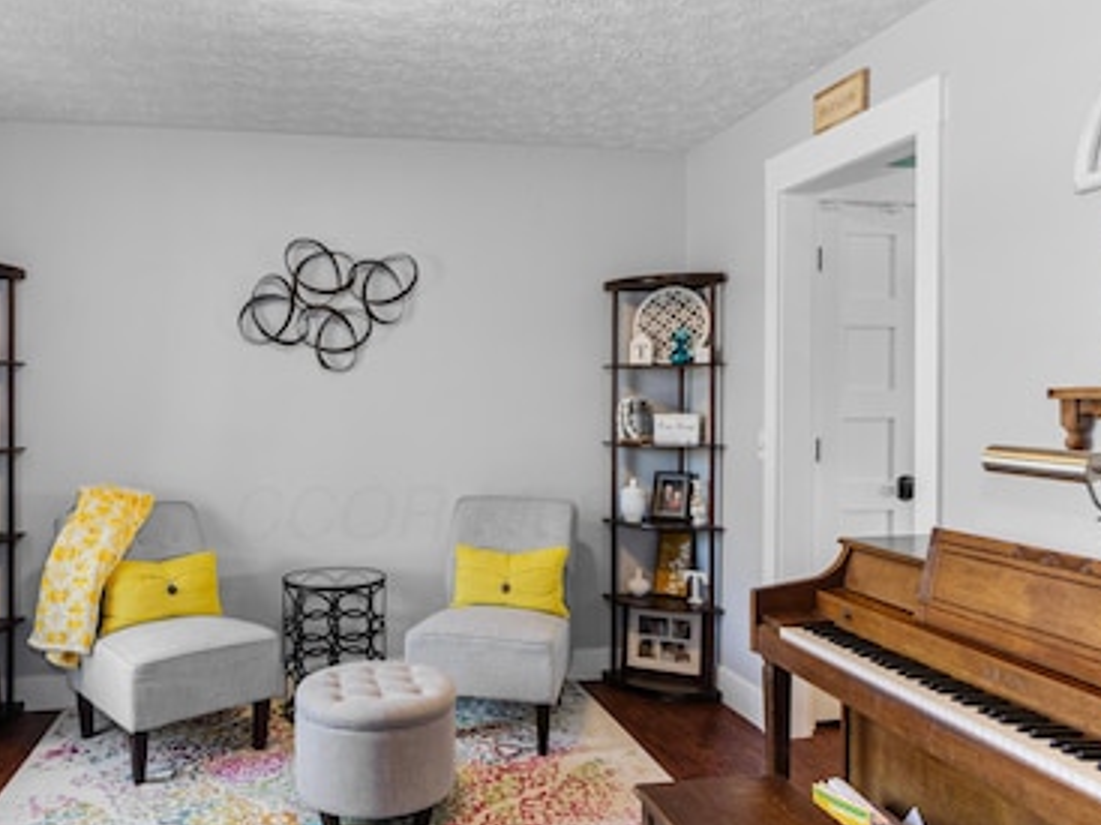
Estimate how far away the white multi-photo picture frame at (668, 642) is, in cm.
428.5
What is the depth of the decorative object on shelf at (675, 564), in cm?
428.9
